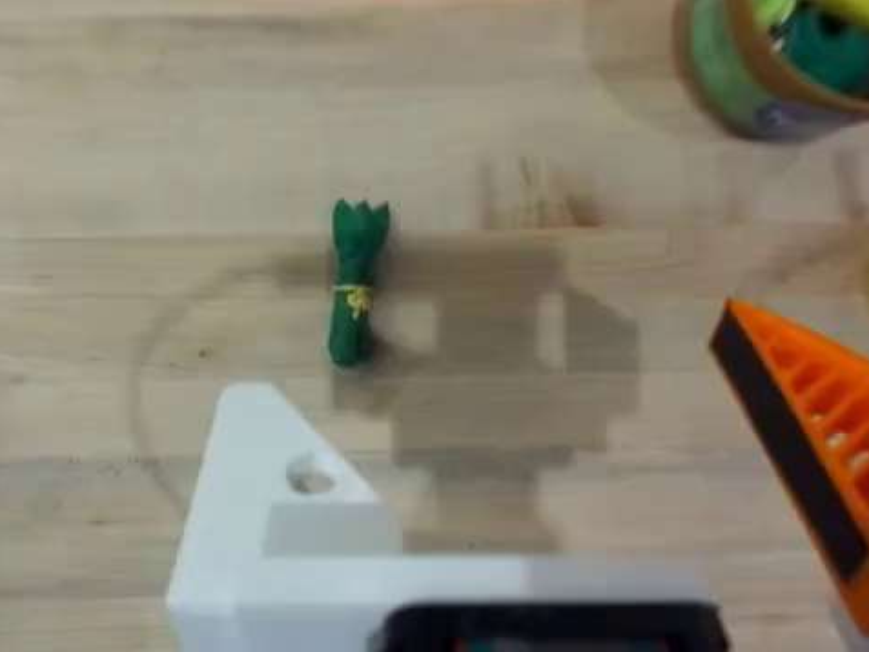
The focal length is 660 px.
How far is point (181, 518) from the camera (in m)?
0.411
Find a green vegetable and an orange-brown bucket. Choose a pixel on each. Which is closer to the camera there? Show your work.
Green vegetable: at (352, 283), depth ≈ 40.8 cm
Orange-brown bucket: at (784, 68), depth ≈ 34.3 cm
Compare the depths: 34.3 < 40.8
Closer to the camera: orange-brown bucket
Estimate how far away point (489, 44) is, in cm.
44.2
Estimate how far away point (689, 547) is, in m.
0.411
